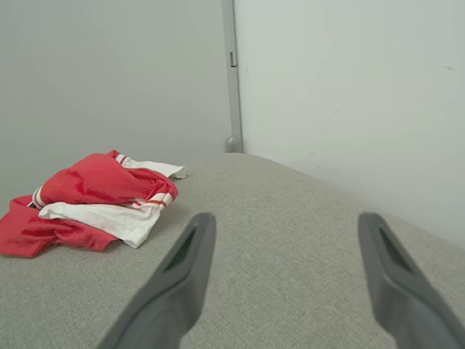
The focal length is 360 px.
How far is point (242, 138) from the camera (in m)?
1.032
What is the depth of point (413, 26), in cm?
55.9
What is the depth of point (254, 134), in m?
0.980
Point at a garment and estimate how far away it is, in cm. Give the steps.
Pixel: (109, 183)
Edges: (9, 209), (177, 194)
Apparent size = √((177 - 9)² + (209 - 194)²) = 169 px
Actual size ≈ 20.7 cm
Distance = focal length × actual size / apparent size = 360 × 20.7 / 169 = 44.1 cm
